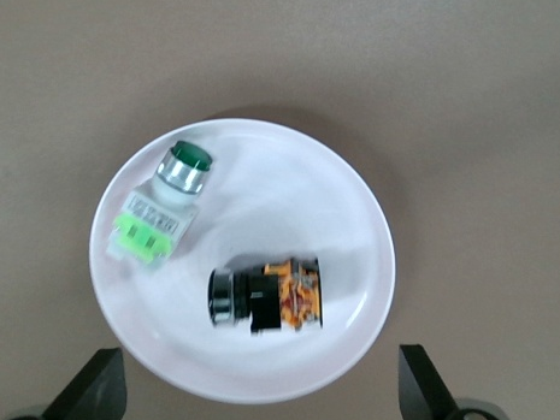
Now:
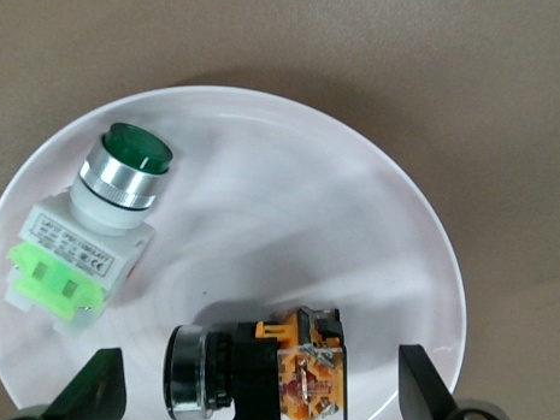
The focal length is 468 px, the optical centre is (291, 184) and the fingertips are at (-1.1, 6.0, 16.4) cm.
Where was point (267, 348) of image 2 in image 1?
[271, 280]
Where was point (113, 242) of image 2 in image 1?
[178, 212]
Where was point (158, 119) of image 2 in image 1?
[202, 137]
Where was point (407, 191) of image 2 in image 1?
[360, 186]
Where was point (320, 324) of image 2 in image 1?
[305, 265]
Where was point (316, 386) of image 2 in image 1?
[302, 302]
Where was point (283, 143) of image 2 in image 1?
[281, 153]
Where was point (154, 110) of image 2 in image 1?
[201, 132]
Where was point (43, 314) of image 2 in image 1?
[131, 262]
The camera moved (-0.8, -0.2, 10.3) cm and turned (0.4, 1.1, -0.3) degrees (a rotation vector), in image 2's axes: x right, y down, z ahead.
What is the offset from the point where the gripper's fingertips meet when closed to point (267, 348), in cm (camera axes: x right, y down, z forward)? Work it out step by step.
In image 1: (271, 280)
Lens distortion: small
With the camera's turn undone = (271, 280) rotated by (-0.4, -1.1, 0.3) degrees = (261, 283)
Shift in y = 283 − 348 = -65 px
Pixels from centre = 283 − 184 = 99 px
Depth = (focal length × move down − pixels from centre × move ahead) ÷ shift = (468 × (-0.2) − 99 × 10.3) ÷ (-65) = (-93.6 − 1019.7) ÷ (-65) = -1113.3 ÷ (-65) = 17.1 cm
Right of the camera = (x − centre x) × depth ÷ focal length = (267 − 291) × 17.1 ÷ 468 = -0.9 cm
Down from the camera = (y − centre y) × depth ÷ focal length = (348 − 184) × 17.1 ÷ 468 = 6.0 cm
Offset = (right, down, depth) − fingertips = (-0.9, 6.0, 17.1) − (-1.1, 6.0, 16.4) = (0.2, 0.0, 0.7) cm
If I closed now, would that point be between the fingertips? maybe
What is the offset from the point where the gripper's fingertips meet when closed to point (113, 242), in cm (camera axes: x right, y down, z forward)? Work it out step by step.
In image 1: (178, 212)
Lens distortion: small
With the camera's turn undone = (178, 212) rotated by (-0.4, -1.1, 0.3) degrees = (168, 215)
Shift in x = 168 − 113 = 55 px
Pixels from centre = 168 − 291 = -123 px
Depth = (focal length × move right − pixels from centre × move ahead) ÷ shift = (468 × (-0.8) − (-123) × 10.3) ÷ 55 = (-374.4 − (-1266.9)) ÷ 55 = 892.5 ÷ 55 = 16.2 cm
Right of the camera = (x − centre x) × depth ÷ focal length = (113 − 291) × 16.2 ÷ 468 = -6.2 cm
Down from the camera = (y − centre y) × depth ÷ focal length = (242 − 184) × 16.2 ÷ 468 = 2.0 cm
Offset = (right, down, depth) − fingertips = (-6.2, 2.0, 16.2) − (-1.1, 6.0, 16.4) = (-5.1, -4.0, -0.2) cm
If I closed now, would that point be between the fingertips? no
